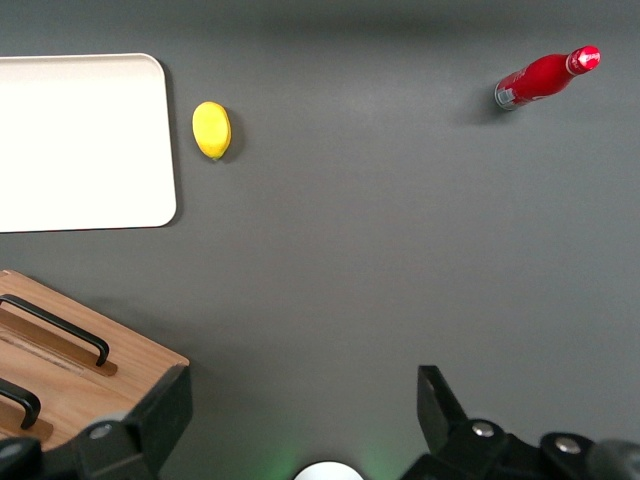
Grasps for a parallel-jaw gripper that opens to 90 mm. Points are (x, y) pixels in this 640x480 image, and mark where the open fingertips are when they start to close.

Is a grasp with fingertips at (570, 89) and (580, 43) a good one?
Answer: Yes

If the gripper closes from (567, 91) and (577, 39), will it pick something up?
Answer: Yes

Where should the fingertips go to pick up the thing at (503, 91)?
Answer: [[563, 95], [578, 35]]

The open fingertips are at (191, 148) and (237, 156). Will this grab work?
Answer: Yes

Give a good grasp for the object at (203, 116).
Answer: [[188, 134], [243, 135]]

